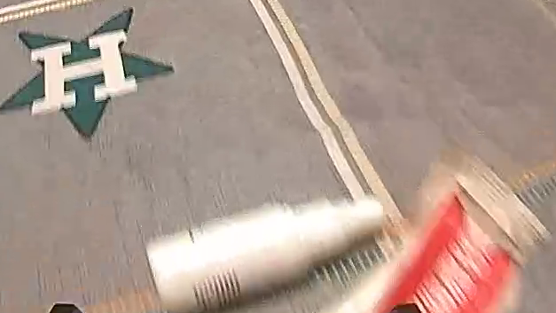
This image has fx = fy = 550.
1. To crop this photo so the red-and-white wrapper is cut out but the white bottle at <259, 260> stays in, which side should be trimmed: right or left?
right
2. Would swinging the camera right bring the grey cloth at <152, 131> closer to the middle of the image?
no
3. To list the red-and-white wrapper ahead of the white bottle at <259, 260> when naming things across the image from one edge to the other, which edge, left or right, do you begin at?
right
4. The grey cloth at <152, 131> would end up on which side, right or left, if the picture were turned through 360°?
left
